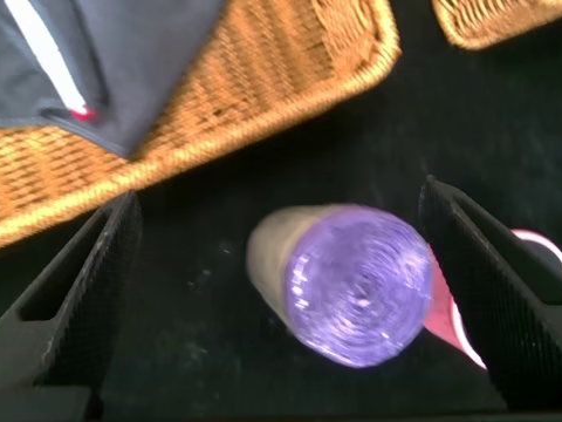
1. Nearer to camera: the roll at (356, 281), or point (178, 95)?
roll at (356, 281)
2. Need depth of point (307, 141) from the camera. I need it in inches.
10.1
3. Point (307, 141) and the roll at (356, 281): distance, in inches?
5.2
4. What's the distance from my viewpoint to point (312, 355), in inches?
10.4
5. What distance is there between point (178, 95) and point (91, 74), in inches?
2.0
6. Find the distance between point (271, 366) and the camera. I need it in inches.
10.1
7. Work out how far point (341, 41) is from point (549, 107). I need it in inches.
7.3
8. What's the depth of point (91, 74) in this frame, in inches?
7.6
